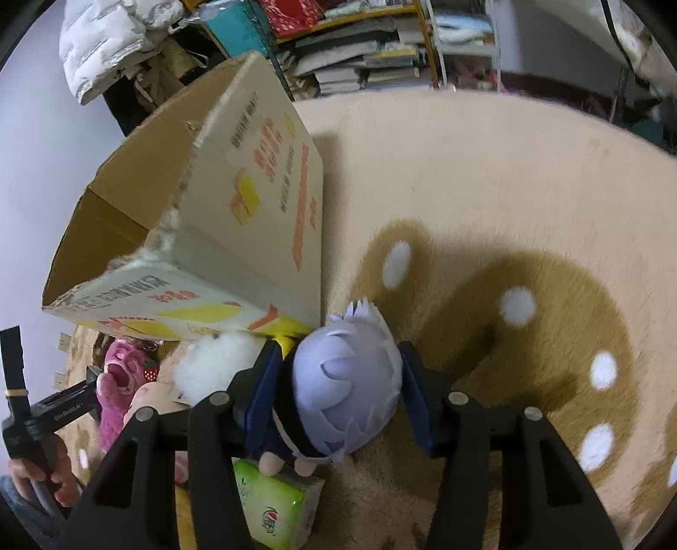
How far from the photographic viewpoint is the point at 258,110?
113 mm

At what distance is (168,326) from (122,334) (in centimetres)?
11.4

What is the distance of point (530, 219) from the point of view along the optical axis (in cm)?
13.8

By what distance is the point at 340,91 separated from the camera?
0.796 m

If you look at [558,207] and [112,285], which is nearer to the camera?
[112,285]

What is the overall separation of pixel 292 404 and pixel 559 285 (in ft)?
0.511

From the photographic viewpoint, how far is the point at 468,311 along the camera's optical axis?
132 mm

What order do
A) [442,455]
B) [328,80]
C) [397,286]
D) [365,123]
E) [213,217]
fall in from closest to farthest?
[442,455]
[213,217]
[397,286]
[365,123]
[328,80]

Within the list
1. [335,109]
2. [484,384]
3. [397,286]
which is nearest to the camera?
[484,384]

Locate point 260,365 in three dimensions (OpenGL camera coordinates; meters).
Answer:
(-0.029, -0.034, -0.092)

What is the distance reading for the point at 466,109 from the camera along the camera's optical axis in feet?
0.651

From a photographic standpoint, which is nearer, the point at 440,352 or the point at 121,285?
the point at 121,285

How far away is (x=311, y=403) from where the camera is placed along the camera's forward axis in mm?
89

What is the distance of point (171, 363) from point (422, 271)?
21.3cm

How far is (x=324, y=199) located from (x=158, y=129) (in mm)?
151

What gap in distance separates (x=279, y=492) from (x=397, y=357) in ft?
0.304

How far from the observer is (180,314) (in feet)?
0.360

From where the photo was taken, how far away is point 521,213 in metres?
0.142

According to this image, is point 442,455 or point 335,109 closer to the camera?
point 442,455

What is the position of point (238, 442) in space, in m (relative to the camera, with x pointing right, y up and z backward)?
(-0.028, -0.046, -0.059)

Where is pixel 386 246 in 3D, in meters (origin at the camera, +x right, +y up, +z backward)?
(0.030, 0.018, -0.166)

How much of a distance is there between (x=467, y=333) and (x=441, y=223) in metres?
0.071

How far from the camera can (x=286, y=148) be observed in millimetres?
143
